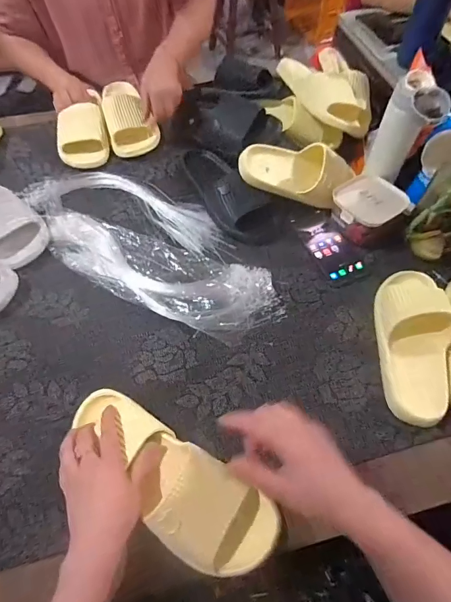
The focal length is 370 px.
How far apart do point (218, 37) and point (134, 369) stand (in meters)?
2.392

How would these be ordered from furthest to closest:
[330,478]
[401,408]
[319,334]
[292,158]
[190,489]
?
[292,158], [319,334], [401,408], [190,489], [330,478]

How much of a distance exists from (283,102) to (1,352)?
0.696 meters

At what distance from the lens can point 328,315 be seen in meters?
0.610

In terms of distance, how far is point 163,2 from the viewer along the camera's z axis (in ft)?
2.891

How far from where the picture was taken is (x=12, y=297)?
0.619 metres

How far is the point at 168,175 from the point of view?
2.561 ft

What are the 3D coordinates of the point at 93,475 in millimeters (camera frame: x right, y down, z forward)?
(-145, 193, 407)

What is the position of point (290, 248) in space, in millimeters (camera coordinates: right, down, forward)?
(117, -95, 678)

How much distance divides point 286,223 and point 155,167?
1.032 ft

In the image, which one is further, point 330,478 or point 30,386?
point 30,386

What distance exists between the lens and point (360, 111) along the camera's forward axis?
78.4 centimetres

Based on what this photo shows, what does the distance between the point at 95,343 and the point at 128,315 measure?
0.067 m

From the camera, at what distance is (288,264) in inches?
26.14

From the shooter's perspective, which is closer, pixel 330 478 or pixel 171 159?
pixel 330 478

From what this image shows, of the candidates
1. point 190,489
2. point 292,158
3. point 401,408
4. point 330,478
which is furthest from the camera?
point 292,158

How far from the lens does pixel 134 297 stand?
2.014 ft

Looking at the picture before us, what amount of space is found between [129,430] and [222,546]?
6.59 inches

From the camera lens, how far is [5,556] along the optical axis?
424 mm

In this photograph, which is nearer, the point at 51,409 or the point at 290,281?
the point at 51,409

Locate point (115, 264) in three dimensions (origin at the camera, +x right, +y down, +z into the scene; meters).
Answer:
(-0.191, -0.063, 0.650)

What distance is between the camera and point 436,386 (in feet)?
1.718

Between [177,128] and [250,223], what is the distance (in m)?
0.328
